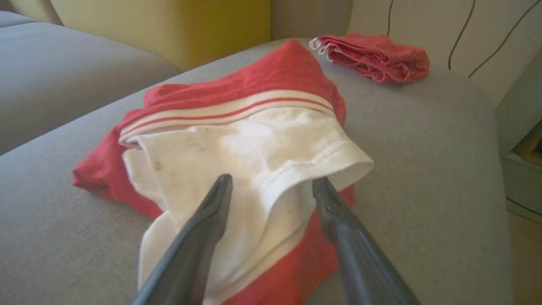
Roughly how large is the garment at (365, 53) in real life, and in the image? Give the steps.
Actual size ≈ 18.7 cm
Edges: (317, 37), (426, 74)
Size in the image = √((426 − 317)² + (74 − 37)²) = 115 px
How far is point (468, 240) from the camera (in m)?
0.161
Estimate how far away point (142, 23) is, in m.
0.535
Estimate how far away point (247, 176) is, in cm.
11.0
